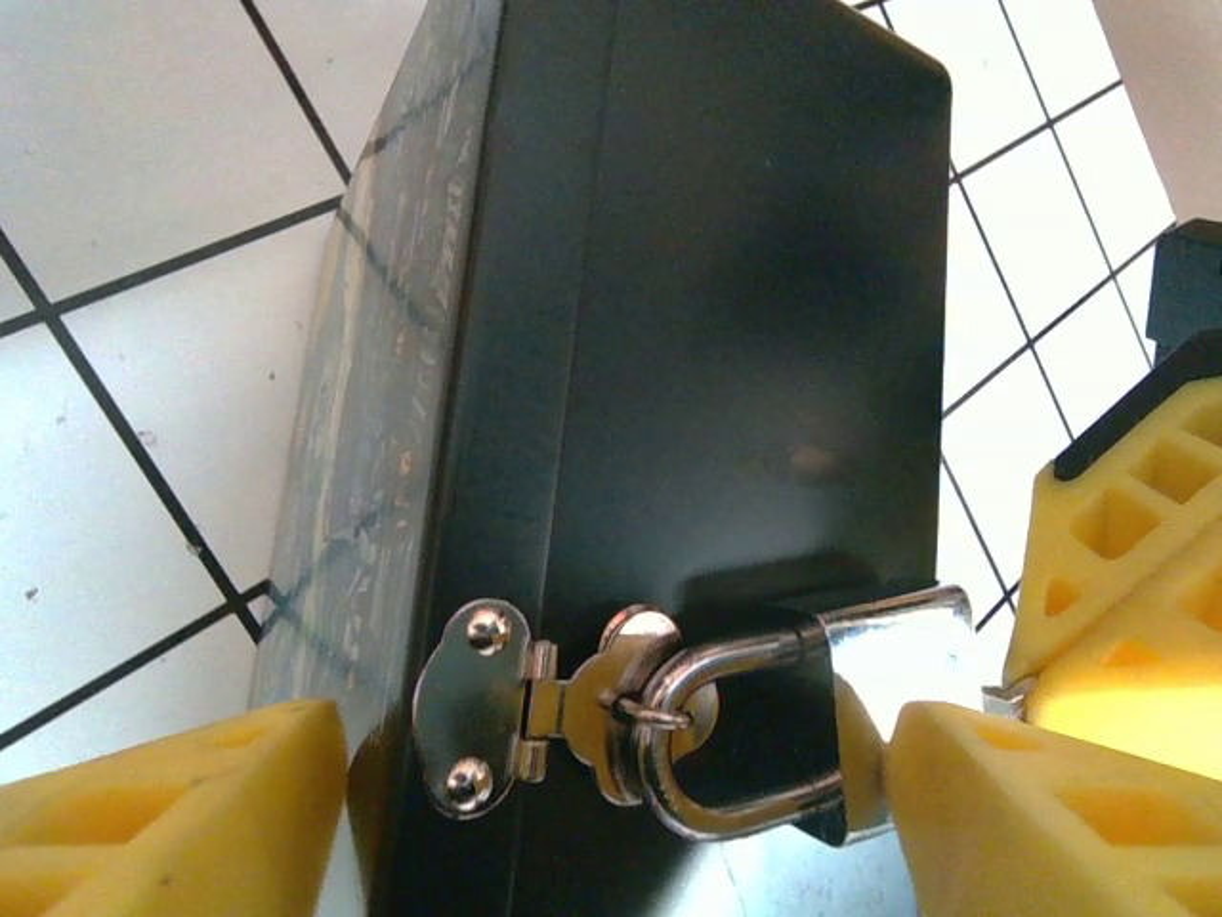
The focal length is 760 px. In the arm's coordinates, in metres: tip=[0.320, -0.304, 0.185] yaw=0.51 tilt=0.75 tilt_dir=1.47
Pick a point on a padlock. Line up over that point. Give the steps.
Padlock: pixel (871, 698)
Where the gripper would land: (618, 738)
Offset right in the image ≈ 0.031 m
Offset up in the image ≈ 0.004 m
Image right, in the arm's axes = (cos(yaw), sin(yaw)) = (cos(0.51), sin(0.51)) = (0.873, 0.488)
Image up, in the arm's axes = (-sin(yaw), cos(yaw)) = (-0.488, 0.873)
Move = offset right · image right + offset up · image up = 0.031 · (0.873, 0.488) + 0.004 · (-0.488, 0.873) = (0.025, 0.019) m
New position = tip + move = (0.320, -0.304) + (0.025, 0.019) = (0.345, -0.285) m
Length of the move = √(0.025² + 0.019²) = 0.031 m
Already lined up (within 0.02 m)? 0.031 ≥ 0.02, so no
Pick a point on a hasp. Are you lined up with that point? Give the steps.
Hasp: pixel (552, 705)
Where the gripper would land: (618, 738)
Offset right in the image ≈ -0.010 m
Offset up in the image ≈ 0.004 m
Image right, in the arm's axes = (cos(yaw), sin(yaw)) = (cos(0.51), sin(0.51)) = (0.873, 0.488)
Image up, in the arm's axes = (-sin(yaw), cos(yaw)) = (-0.488, 0.873)
Move = offset right · image right + offset up · image up = -0.010 · (0.873, 0.488) + 0.004 · (-0.488, 0.873) = (-0.011, -0.001) m
New position = tip + move = (0.320, -0.304) + (-0.011, -0.001) = (0.309, -0.305) m
Length of the move = √((-0.011)² + (-0.001)²) = 0.011 m
Lined up (within 0.02 m)? 0.011 < 0.02, so yes
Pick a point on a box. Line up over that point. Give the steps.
Box: pixel (766, 285)
Where the gripper would land: (618, 738)
Offset right in the image ≈ 0.023 m
Offset up in the image ≈ 0.061 m
Image right, in the arm's axes = (cos(yaw), sin(yaw)) = (cos(0.51), sin(0.51)) = (0.873, 0.488)
Image up, in the arm's axes = (-sin(yaw), cos(yaw)) = (-0.488, 0.873)
Move = offset right · image right + offset up · image up = 0.023 · (0.873, 0.488) + 0.061 · (-0.488, 0.873) = (-0.010, 0.064) m
New position = tip + move = (0.320, -0.304) + (-0.010, 0.064) = (0.310, -0.240) m
Length of the move = √((-0.010)² + 0.064²) = 0.065 m
Already lined up (within 0.02 m)? 0.065 ≥ 0.02, so no
